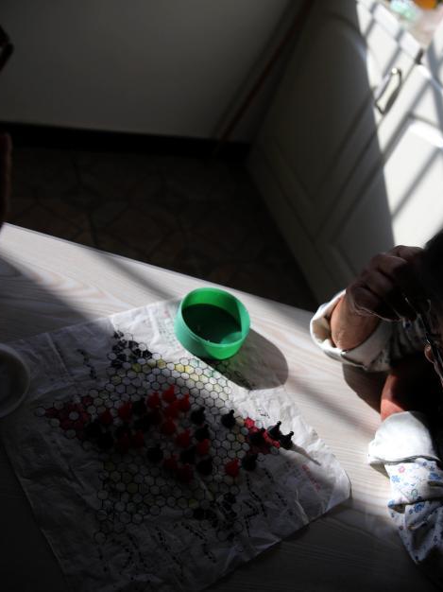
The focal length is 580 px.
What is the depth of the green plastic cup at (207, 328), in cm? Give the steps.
Edges: (173, 323), (250, 323)
Actual size ≈ 14.0 cm
Size in pixels = 250 − 173 = 77 px
Distance = focal length × actual size ÷ size in pixels = 580 × 14.0 ÷ 77 = 105.5 cm
